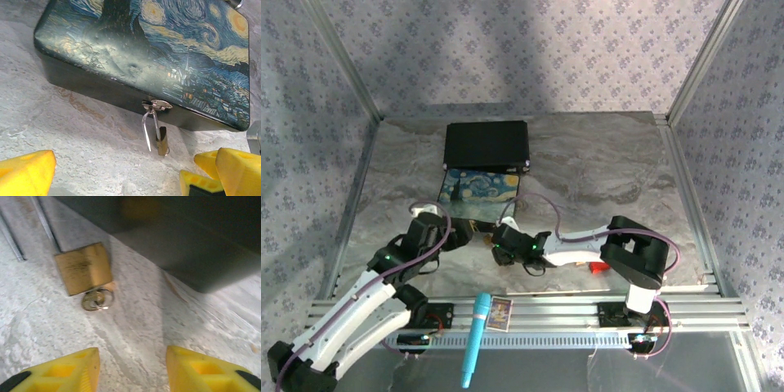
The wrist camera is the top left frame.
Prompt: Determine the vertical component, in the gripper camera image, of the painted box at (134, 44)'s offset from the gripper's pointing line.
Response: Up: 2.0 inches.

Prompt: In the direction the fingers point, how far is the hasp at (157, 105) ahead of the jaws?
Response: 2.9 inches.

Prompt: Tell me the distance from the viewpoint to the painted box at (134, 44).
Response: 5.9 inches.

Prompt: How far laterally do the gripper fingers have to travel to be aligned with the hasp at (157, 105)?
Response: Right: 0.9 inches.

